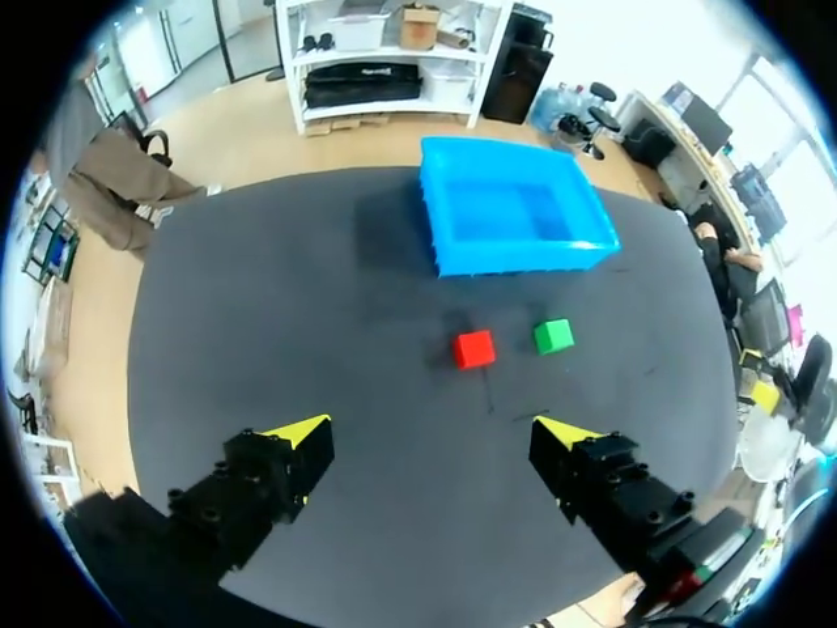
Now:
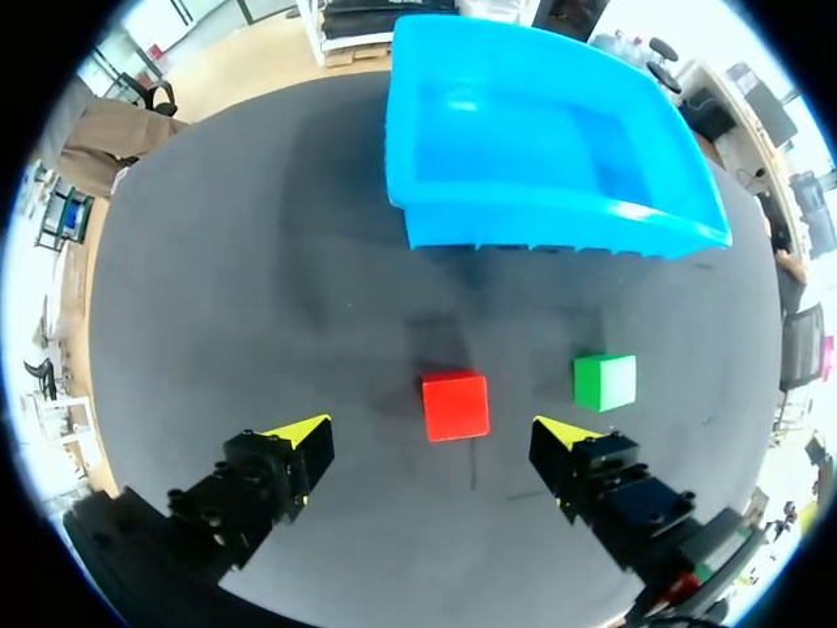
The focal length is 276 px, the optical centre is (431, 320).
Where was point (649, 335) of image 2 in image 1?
[580, 314]
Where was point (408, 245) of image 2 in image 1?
[437, 274]
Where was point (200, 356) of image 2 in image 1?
[298, 350]
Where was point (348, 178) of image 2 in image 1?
[396, 241]
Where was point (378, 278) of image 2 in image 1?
[423, 295]
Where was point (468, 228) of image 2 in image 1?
[470, 264]
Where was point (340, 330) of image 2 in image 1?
[405, 323]
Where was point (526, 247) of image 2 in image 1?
[498, 274]
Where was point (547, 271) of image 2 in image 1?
[510, 285]
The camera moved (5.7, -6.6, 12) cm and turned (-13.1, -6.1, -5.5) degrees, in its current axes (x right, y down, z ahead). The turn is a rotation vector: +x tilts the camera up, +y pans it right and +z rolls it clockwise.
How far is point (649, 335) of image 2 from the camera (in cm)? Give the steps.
Match in image 1: (580, 314)
Lens distortion: too large to triangulate
Depth ≈ 15.8 cm
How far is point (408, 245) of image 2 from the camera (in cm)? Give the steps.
Match in image 1: (437, 274)
Lens distortion: small
Without the rotation = (437, 274) rotated by (13.1, 6.1, 5.5) degrees = (476, 207)
Shift in x = 476 - 408 = 68 px
Pixels from centre = 476 - 431 = 45 px
Depth = (focal length · move right - pixels from centre · move ahead) / shift = (276 · 5.7 - 45 · 12) / 68 = (1573.2 - 540) / 68 = 1033.2 / 68 = 15.2 cm
